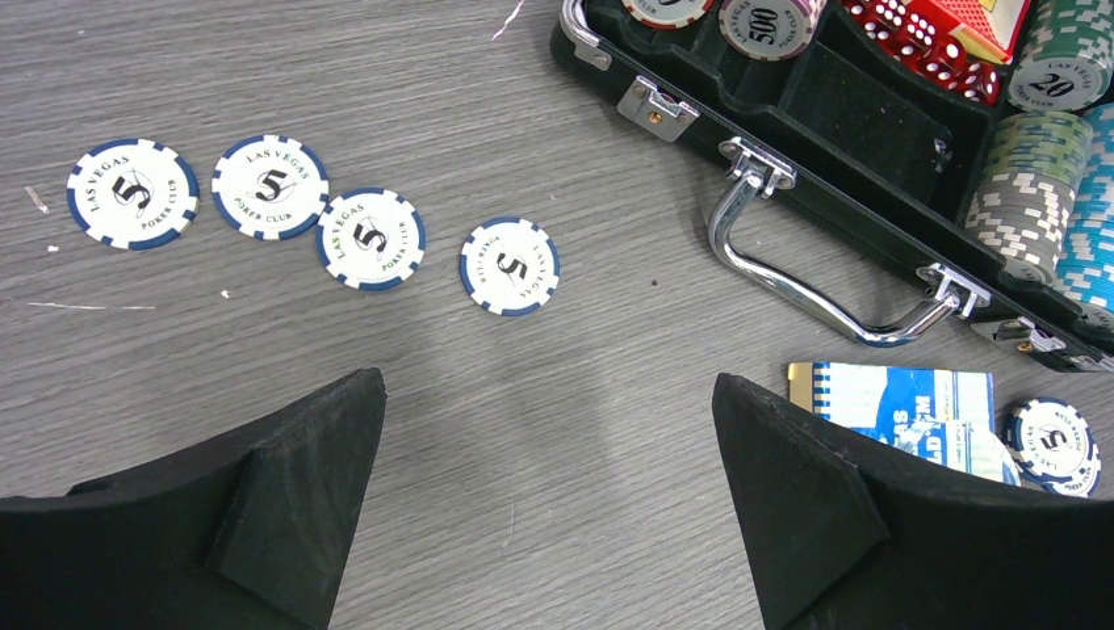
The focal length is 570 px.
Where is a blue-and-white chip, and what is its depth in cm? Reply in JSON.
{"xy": [133, 183], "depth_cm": 19.8}
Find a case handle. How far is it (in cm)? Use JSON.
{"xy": [759, 173], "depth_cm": 22.7}
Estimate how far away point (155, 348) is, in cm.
19.5
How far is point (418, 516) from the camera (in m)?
0.209
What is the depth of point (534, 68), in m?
0.242
